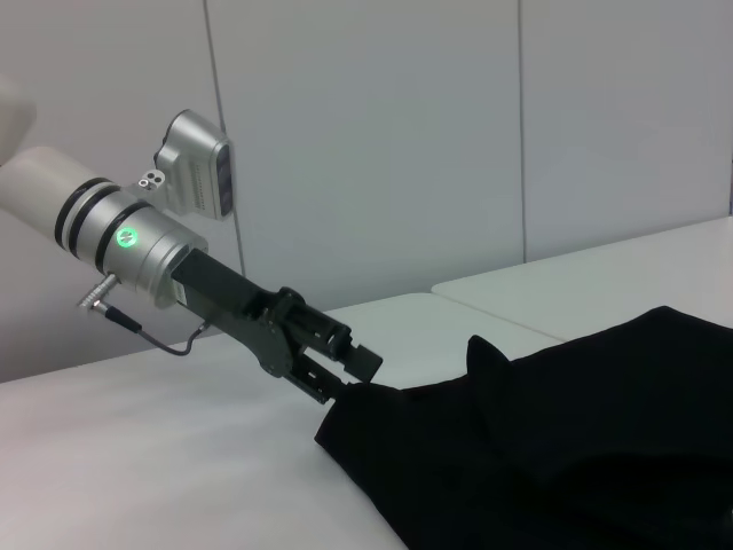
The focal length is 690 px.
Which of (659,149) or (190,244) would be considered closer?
(190,244)

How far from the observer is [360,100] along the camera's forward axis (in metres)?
0.843

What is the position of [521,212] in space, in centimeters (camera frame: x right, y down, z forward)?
(20.6, -8.9, 96.5)

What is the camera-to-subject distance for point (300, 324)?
1.527ft

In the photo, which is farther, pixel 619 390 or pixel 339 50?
pixel 339 50

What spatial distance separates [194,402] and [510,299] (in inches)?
14.97

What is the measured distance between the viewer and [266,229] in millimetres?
836

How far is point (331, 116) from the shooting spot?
2.739 ft

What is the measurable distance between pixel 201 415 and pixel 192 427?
0.021m

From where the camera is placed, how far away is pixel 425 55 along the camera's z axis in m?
0.861

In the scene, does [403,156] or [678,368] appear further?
[403,156]

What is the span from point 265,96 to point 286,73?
37 millimetres

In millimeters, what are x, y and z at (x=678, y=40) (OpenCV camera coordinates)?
(432, -335, 994)

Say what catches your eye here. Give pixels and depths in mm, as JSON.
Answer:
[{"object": "pale wall", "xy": [378, 136], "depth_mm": 863}]

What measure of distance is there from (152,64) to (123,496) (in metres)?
0.476

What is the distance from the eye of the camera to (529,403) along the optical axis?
20.53 inches

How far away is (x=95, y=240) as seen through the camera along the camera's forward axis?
484mm

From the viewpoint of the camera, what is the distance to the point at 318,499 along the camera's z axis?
432 mm
